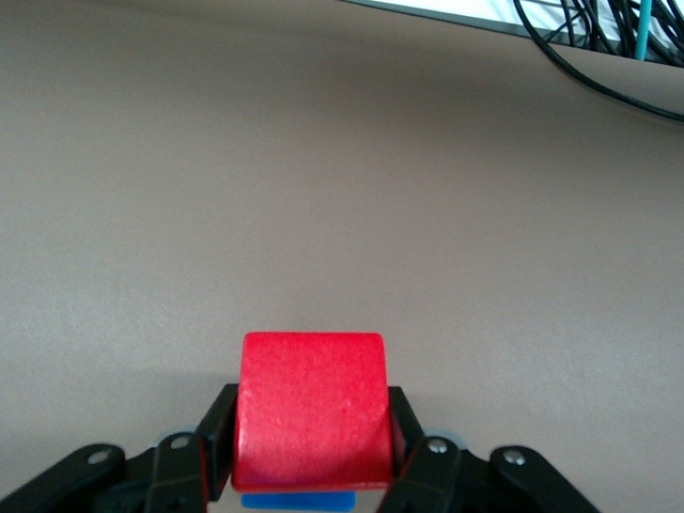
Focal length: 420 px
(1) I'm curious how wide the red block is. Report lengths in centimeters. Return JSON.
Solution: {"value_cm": 5.0}
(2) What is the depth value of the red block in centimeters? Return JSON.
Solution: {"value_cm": 13.4}
